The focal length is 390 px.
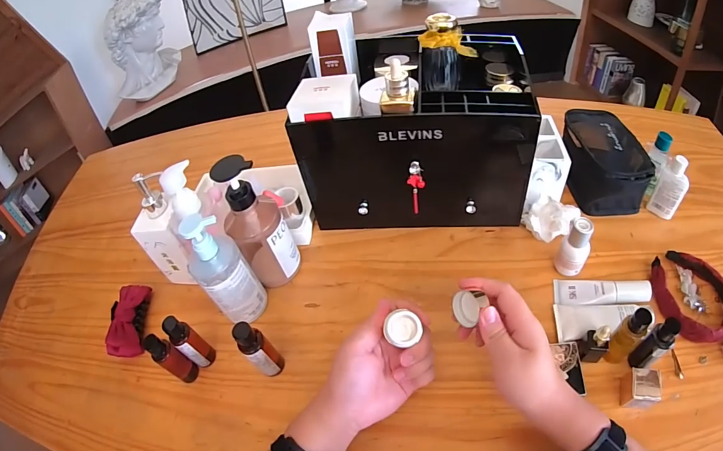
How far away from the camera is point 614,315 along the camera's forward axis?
38.3 cm

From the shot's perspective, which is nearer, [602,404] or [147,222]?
[602,404]

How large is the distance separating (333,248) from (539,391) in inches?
14.22

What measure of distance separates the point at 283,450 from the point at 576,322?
361mm

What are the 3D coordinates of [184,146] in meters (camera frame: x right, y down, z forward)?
(-0.418, -0.188, 0.829)

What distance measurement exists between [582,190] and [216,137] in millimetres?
749

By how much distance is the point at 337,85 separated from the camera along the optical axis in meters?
0.452

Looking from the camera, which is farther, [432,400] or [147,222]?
[147,222]

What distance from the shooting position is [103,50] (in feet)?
4.650

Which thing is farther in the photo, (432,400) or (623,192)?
(623,192)

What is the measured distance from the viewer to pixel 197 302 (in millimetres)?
546

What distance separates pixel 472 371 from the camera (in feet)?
1.345

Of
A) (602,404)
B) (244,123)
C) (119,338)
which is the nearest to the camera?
(602,404)

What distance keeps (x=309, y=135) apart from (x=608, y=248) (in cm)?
54.2

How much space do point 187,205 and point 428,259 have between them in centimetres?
32.7

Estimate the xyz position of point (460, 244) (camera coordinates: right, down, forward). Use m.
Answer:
(0.139, 0.026, 0.532)

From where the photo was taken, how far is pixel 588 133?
518 millimetres

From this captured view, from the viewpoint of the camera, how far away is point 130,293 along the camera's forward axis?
1.724 feet

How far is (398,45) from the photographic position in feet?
1.874

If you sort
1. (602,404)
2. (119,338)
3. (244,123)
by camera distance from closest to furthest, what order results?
(602,404) → (119,338) → (244,123)

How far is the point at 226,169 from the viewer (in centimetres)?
42.3

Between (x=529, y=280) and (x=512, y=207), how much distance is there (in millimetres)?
138

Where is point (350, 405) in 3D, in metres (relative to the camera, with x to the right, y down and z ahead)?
(-0.015, 0.166, 0.333)
